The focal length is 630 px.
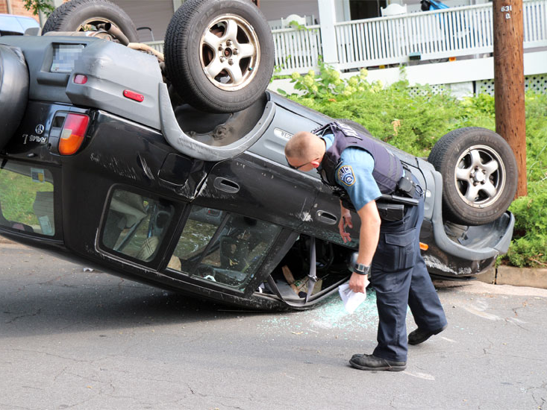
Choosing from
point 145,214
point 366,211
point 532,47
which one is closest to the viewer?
point 366,211

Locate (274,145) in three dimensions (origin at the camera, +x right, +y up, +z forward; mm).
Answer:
(5, 407, 4297)

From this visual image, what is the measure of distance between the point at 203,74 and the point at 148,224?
1.05 m

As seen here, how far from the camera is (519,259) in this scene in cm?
597

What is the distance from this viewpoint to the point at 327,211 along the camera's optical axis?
14.8 ft

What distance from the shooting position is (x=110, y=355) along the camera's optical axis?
403cm

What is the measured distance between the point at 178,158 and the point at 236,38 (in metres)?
0.90

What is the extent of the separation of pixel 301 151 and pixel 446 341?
6.13 ft

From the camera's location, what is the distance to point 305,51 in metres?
13.0

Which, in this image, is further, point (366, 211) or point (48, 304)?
point (48, 304)

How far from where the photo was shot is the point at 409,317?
4.85 m

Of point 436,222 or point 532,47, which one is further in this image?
point 532,47

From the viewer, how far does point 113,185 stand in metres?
3.86

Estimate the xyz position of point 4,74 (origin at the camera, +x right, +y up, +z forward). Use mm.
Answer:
(-1547, 750, 3615)

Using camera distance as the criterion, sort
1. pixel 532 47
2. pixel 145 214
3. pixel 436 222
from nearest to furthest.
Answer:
1. pixel 145 214
2. pixel 436 222
3. pixel 532 47

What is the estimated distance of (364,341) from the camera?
14.3 ft

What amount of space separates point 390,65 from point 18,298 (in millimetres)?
10170

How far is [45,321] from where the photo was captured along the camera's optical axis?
4.77m

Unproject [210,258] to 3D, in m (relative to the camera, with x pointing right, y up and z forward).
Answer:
(-0.44, -0.37, 4.36)

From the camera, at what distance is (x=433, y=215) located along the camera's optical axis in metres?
5.04

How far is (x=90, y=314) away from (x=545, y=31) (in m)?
10.7

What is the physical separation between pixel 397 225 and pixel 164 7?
15850 mm

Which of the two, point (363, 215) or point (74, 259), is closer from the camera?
point (363, 215)
